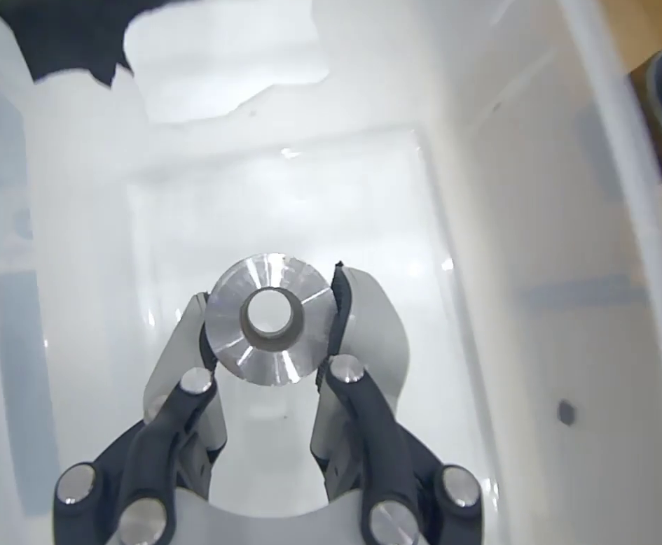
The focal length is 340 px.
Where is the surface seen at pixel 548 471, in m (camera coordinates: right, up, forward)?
(0.095, -0.087, 0.147)

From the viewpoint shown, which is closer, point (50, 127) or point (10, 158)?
point (10, 158)

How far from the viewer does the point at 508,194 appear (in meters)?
0.152

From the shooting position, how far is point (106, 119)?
0.133 meters

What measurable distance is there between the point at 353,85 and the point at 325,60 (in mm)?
25

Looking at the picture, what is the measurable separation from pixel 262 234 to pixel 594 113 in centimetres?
14.2

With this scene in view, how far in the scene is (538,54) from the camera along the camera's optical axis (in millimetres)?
122

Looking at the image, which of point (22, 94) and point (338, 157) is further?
point (338, 157)

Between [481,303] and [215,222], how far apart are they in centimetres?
15.1

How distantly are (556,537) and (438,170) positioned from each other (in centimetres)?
18.7

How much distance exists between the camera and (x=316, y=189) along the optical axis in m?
0.190

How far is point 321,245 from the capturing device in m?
0.186

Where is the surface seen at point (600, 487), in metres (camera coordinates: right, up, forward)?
(0.097, -0.077, 0.120)

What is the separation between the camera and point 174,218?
177 millimetres

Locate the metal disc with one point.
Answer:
(267, 367)

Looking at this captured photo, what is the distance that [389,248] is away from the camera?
19.0cm

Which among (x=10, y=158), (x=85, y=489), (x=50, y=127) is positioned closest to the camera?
(x=85, y=489)

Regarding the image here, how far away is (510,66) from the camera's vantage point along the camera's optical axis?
0.135 m
